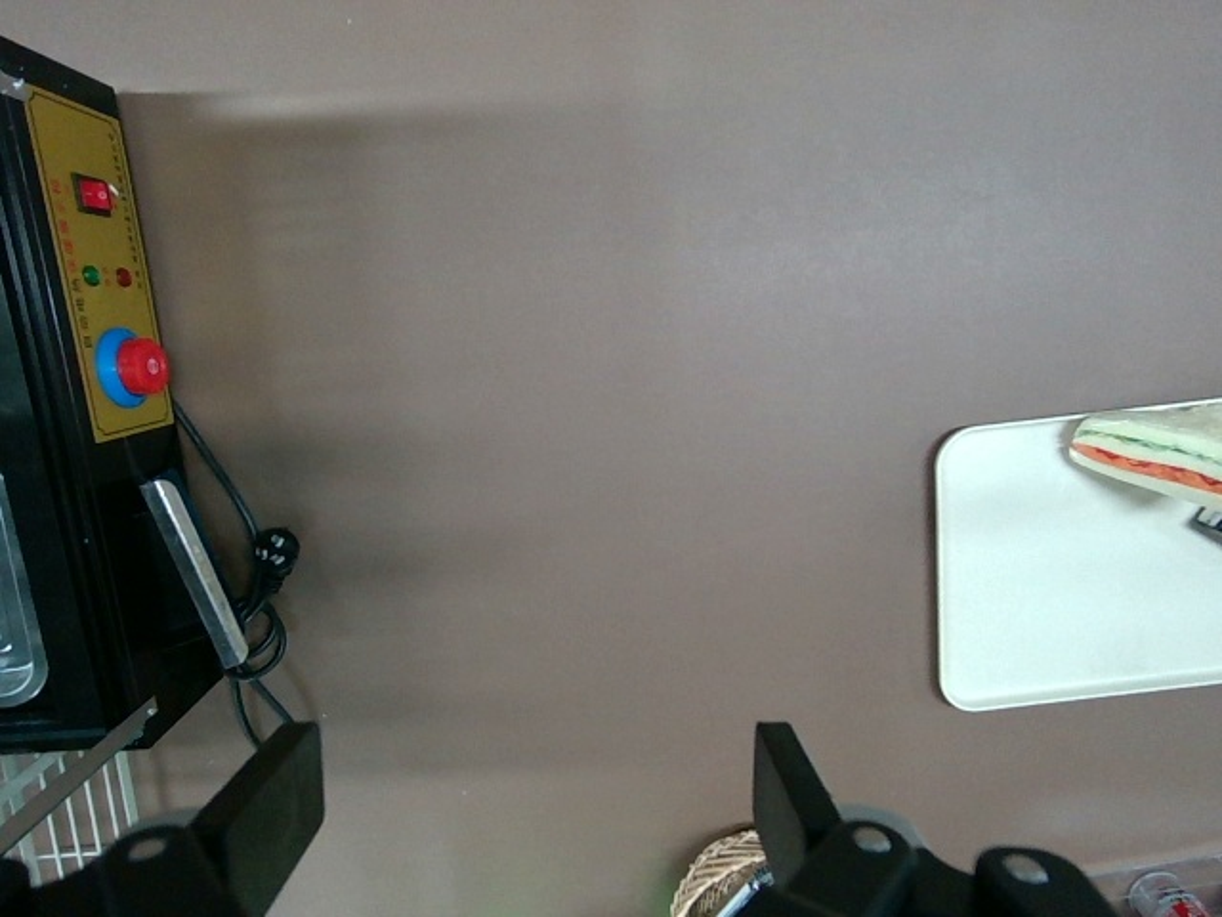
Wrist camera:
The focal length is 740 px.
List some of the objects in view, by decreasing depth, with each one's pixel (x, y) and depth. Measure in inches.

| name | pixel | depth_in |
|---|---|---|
| white rectangular tray | [1058, 579] | 25.3 |
| white wire rack | [60, 812] | 24.6 |
| sandwich | [1165, 451] | 21.3 |

